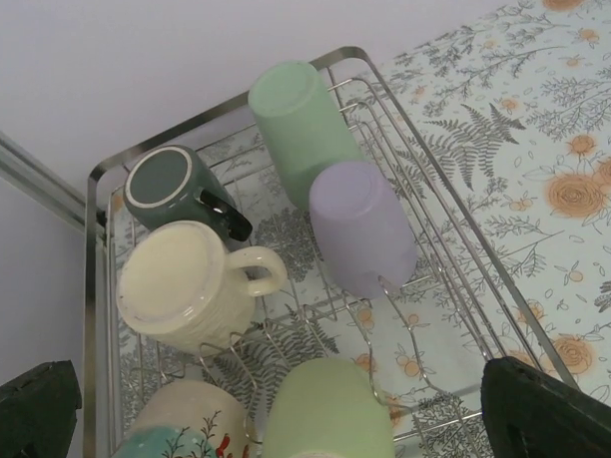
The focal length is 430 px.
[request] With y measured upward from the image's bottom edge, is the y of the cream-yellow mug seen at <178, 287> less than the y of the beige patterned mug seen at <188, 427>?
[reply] no
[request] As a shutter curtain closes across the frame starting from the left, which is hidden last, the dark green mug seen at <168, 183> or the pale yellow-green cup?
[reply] the pale yellow-green cup
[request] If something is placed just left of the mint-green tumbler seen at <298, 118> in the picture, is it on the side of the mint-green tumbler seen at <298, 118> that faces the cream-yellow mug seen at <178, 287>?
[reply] yes
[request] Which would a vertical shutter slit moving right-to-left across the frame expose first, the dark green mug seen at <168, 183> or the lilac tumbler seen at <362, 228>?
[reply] the lilac tumbler
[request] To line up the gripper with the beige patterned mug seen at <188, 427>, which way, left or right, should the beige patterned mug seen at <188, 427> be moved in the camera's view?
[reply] right
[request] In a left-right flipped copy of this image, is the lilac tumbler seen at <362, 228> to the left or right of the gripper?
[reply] left
